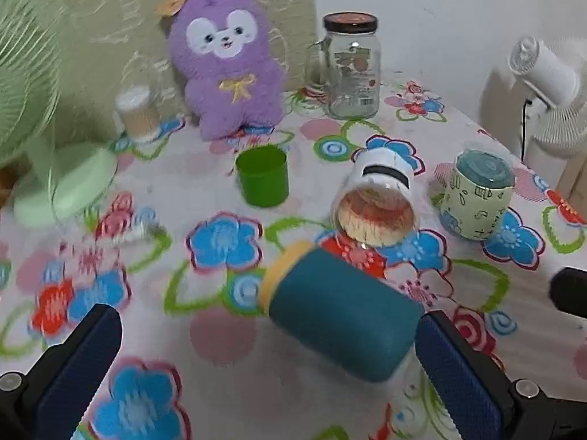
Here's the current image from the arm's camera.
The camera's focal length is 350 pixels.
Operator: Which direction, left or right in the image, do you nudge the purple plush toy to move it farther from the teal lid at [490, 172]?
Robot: left
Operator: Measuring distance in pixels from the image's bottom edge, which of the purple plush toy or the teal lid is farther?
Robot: the purple plush toy
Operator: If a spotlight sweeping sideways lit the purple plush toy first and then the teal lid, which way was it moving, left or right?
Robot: right
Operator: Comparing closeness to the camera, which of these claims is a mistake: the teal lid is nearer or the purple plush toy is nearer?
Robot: the purple plush toy is nearer
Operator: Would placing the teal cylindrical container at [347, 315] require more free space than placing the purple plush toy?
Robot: no
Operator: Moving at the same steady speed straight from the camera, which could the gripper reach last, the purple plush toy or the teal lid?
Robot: the purple plush toy
